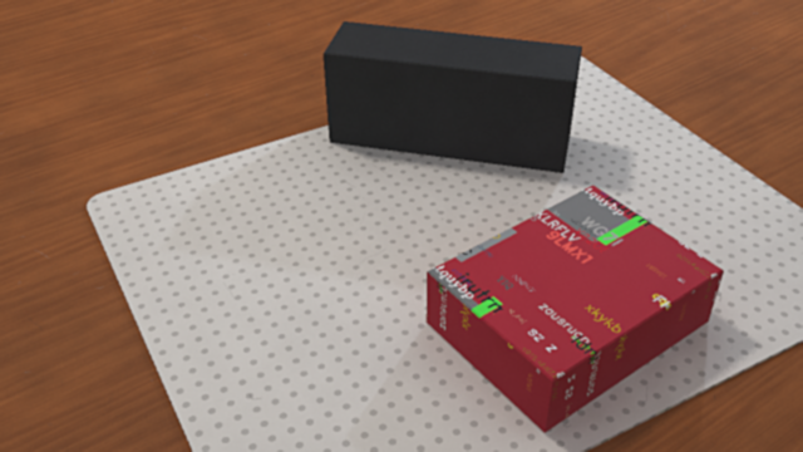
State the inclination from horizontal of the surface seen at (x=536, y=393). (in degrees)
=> 90
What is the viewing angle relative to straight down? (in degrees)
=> 50
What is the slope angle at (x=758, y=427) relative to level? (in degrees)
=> 0
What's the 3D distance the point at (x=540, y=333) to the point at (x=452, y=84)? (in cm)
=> 18.6
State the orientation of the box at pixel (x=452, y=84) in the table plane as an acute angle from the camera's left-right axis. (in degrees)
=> 14
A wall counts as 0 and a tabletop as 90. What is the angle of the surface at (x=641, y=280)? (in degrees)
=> 90
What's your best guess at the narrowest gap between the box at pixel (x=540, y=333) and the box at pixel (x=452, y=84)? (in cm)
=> 5.8
